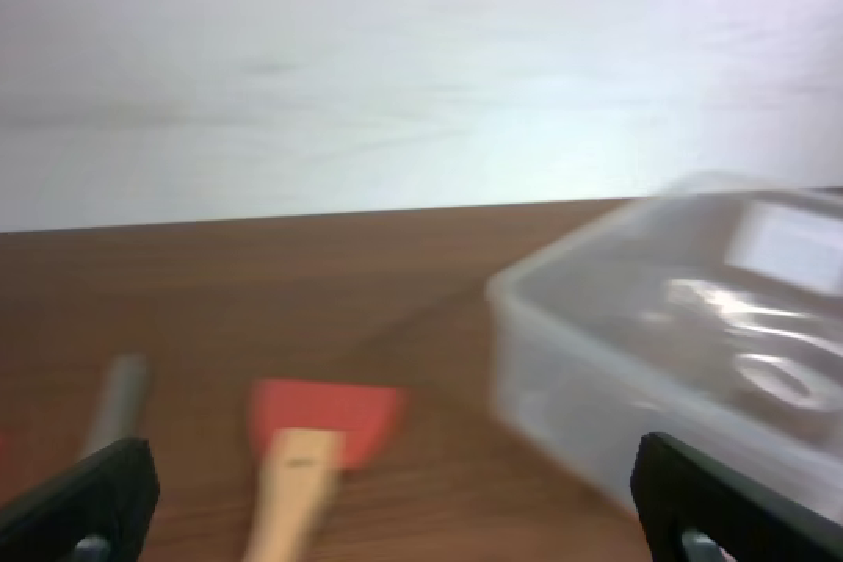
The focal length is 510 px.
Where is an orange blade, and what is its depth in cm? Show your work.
Location: (356, 409)
Opposite edges: (253, 418), (389, 429)
Apparent size = √((389 − 253)² + (429 − 418)²) = 136 px
Physical size ≈ 8.7 cm
Distance = focal length × physical size / apparent size = 510 × 8.7 / 136 = 32.6 cm
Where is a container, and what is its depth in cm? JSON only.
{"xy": [698, 318], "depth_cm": 43.1}
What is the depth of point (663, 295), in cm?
45.6
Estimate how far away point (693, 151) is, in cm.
64.4
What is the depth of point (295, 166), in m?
0.59
